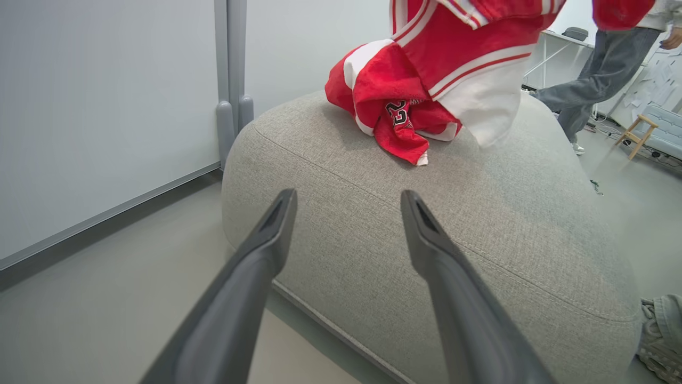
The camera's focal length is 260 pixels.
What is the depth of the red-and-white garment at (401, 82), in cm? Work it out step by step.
Real span ≈ 23.0 cm
Endpoints: (327, 82), (521, 82)
Apparent span = 521 - 327 = 194 px
Distance = focal length × real span / apparent span = 260 × 23.0 / 194 = 30.8 cm
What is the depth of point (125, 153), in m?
0.465
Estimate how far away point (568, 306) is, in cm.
23.6
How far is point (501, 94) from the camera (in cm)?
29.0
